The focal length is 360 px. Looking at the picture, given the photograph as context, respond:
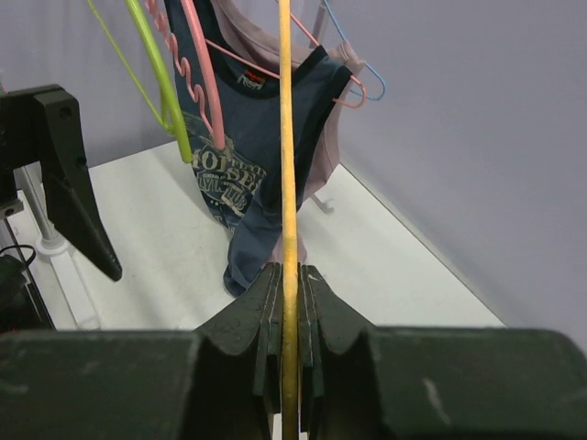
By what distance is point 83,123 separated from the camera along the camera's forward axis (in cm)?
73.0

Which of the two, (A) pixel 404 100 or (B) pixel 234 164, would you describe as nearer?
(B) pixel 234 164

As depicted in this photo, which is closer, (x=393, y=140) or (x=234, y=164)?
(x=234, y=164)

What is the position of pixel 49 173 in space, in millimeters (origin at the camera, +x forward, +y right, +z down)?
(228, -154, -29)

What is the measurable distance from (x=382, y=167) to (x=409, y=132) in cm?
12.7

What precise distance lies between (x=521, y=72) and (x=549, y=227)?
275 millimetres

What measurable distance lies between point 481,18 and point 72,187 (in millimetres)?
658

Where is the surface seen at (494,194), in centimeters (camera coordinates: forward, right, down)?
(69.5, 39.4, -4.7)

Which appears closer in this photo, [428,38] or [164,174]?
[428,38]

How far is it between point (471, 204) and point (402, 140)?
0.678ft

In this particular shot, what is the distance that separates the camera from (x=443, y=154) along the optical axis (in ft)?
2.455

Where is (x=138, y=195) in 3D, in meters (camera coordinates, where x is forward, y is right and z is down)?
(0.757, -0.321, -0.049)

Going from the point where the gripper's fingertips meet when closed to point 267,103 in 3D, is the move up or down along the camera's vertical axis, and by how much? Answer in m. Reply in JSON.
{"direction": "up", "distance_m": 0.199}

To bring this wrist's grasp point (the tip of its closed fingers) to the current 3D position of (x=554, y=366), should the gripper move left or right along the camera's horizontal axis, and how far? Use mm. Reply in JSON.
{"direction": "right", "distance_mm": 26}

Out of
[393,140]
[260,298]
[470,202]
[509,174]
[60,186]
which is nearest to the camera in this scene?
[260,298]

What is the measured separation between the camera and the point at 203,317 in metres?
0.629

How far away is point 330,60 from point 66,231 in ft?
1.202

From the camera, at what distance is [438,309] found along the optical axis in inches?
29.05

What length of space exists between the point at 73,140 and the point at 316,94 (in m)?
0.351

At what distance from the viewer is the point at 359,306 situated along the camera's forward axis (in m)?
0.704

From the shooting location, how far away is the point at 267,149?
2.014 feet

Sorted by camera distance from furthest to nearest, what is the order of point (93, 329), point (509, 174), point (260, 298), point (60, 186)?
1. point (509, 174)
2. point (93, 329)
3. point (60, 186)
4. point (260, 298)

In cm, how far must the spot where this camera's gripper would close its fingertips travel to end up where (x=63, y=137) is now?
16.5

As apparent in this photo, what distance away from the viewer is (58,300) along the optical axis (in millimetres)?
595

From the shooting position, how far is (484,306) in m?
0.765

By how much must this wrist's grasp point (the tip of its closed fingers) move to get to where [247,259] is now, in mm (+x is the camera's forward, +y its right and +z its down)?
(500, -77, 55)

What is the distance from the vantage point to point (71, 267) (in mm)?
617
